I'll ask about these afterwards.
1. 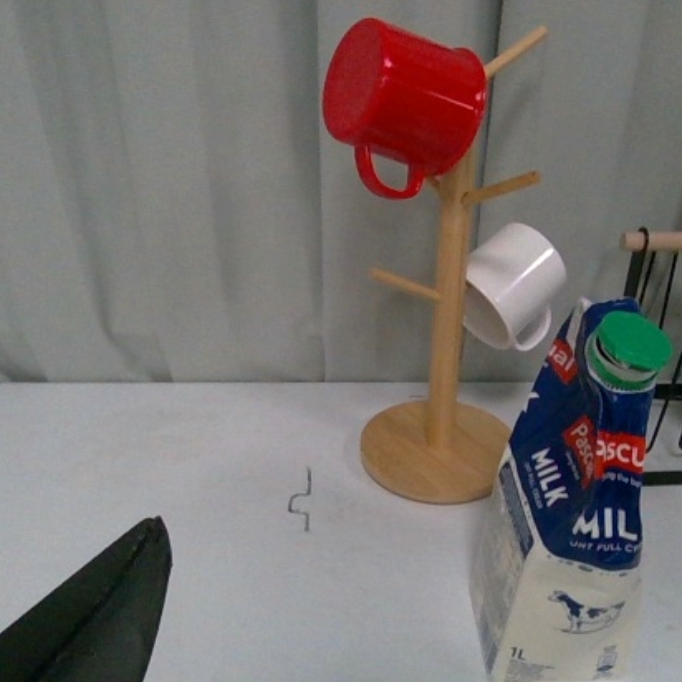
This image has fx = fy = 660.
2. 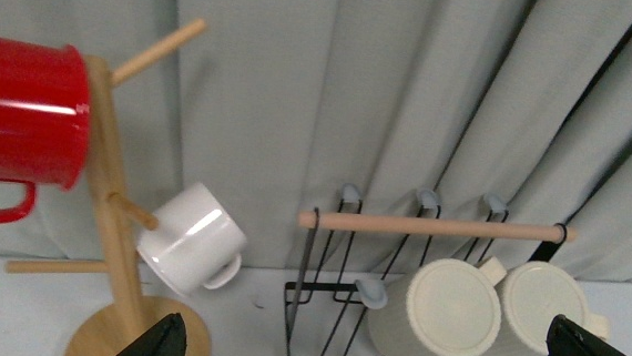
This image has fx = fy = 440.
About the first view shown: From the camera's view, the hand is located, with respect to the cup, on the left.
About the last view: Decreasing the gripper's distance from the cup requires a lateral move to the left.
